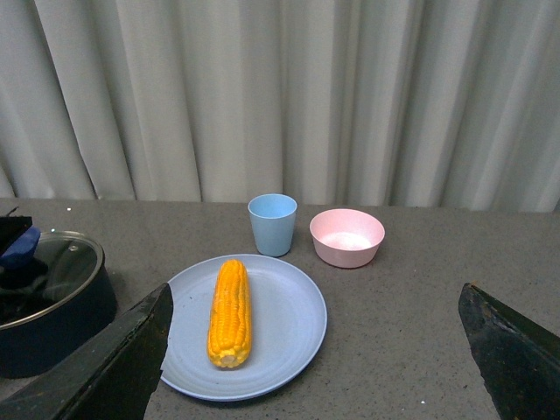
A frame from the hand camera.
If I tell the robot to shift its gripper leftward in the camera frame, will that help it reach the corn? Answer: yes
From the camera's view, to sweep the corn away from the gripper, do you sweep to the left? Answer: yes
